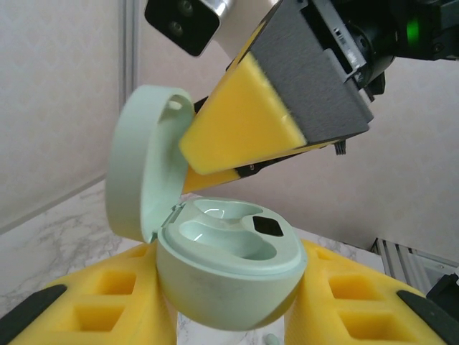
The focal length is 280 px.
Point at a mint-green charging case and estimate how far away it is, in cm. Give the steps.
Position in the image: (232, 259)
Edge pixels: (119, 121), (273, 320)
Apparent size = sqrt((273 - 119)^2 + (320 - 121)^2) = 252 px
Real size ≈ 6.2 cm
Depth = focal length * real size / apparent size = 280 * 6.2 / 252 = 6.9 cm
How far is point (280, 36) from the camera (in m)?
0.093
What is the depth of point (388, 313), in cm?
5.5
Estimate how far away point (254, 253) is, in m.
0.071
